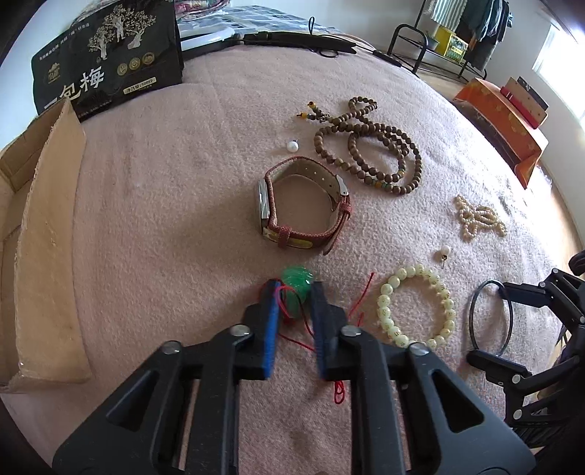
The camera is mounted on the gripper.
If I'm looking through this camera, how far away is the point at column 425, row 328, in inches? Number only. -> 4.6
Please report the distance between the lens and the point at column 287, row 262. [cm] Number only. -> 12.6
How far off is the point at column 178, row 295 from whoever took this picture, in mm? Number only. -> 109
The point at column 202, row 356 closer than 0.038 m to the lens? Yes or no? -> No
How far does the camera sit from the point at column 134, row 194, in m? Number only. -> 0.135
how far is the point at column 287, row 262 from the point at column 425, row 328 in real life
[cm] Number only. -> 9.9
